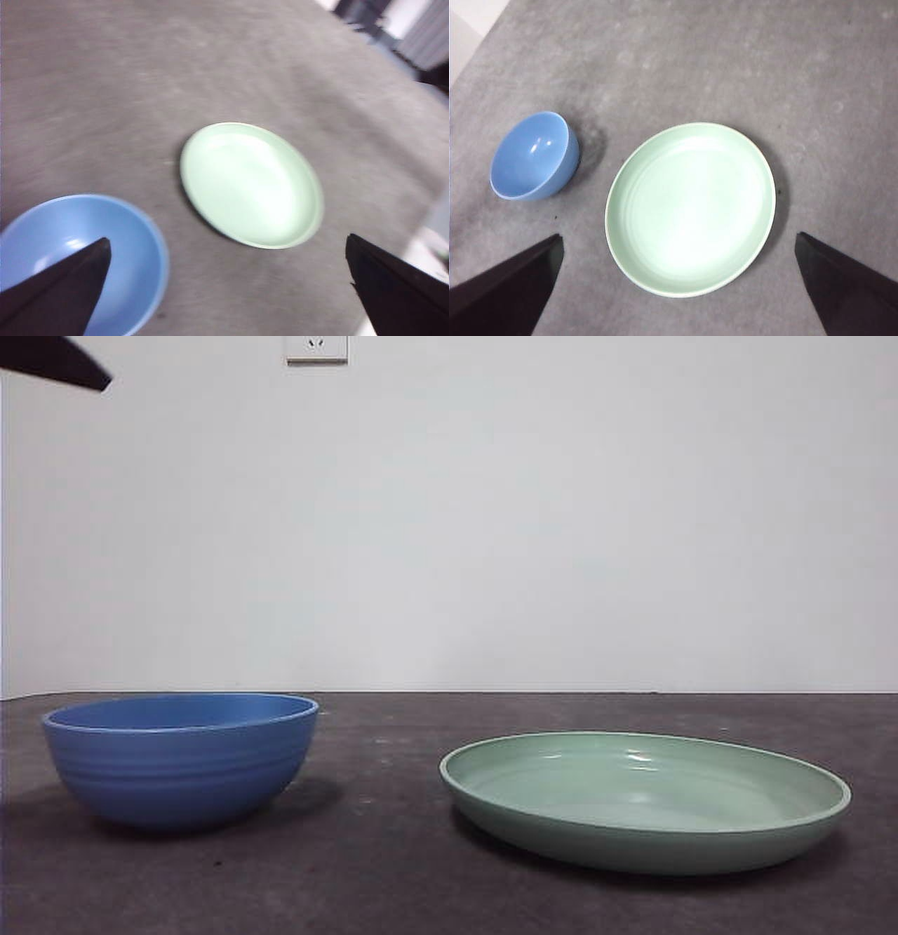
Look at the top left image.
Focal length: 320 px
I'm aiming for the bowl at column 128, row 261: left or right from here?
left
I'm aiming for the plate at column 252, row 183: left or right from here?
right
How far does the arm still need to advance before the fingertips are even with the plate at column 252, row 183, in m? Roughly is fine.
0.32m
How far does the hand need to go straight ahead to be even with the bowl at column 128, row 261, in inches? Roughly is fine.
6in
